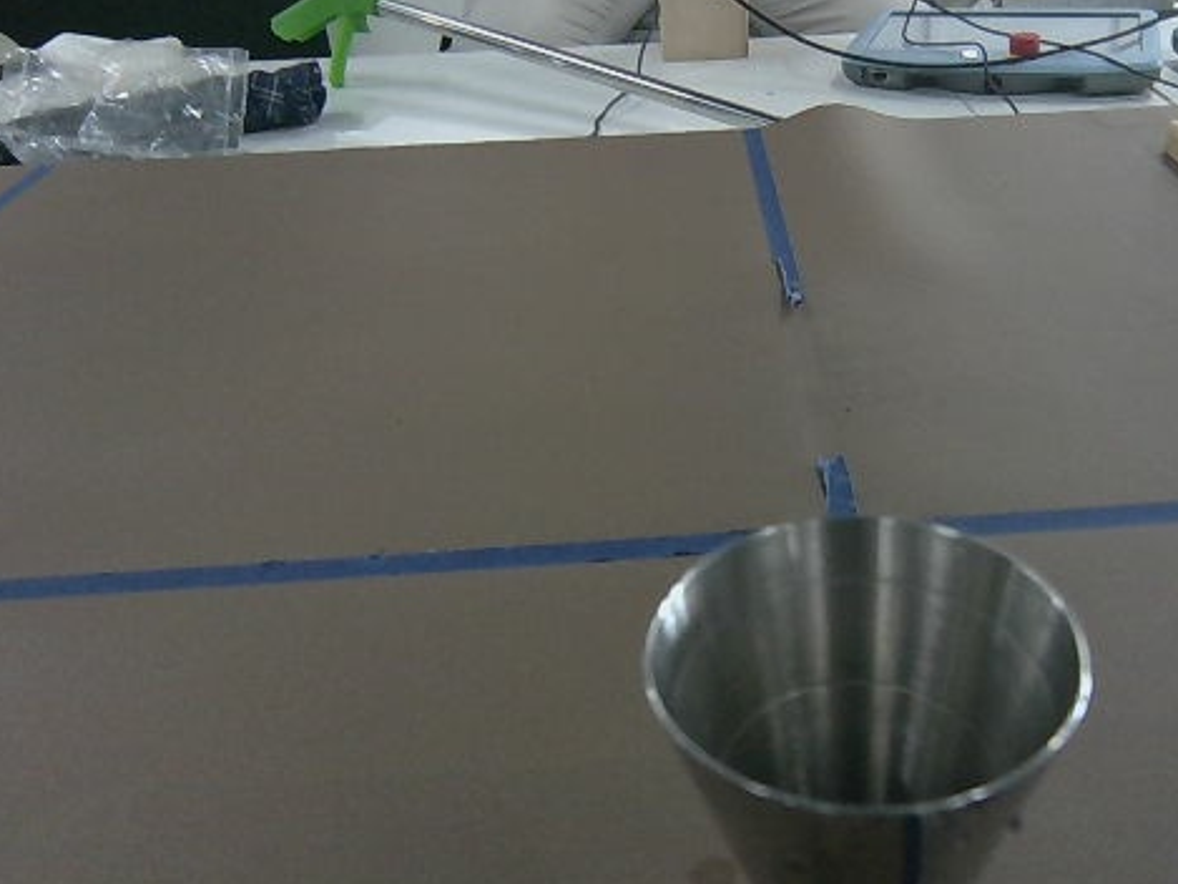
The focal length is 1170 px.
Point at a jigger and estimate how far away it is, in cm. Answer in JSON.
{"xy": [865, 681], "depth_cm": 14.5}
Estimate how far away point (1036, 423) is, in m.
0.386
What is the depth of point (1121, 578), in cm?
31.6
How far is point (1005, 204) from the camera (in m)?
0.559
